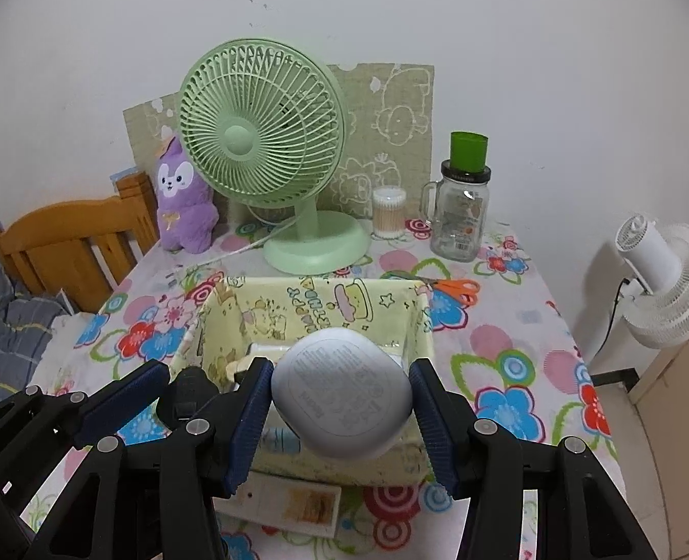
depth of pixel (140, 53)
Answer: Roughly 385 mm
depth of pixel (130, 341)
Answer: Roughly 357 mm
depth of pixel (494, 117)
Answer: Roughly 448 mm
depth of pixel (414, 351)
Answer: Roughly 242 mm
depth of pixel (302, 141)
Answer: Roughly 300 mm
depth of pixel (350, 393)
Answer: Roughly 100 mm
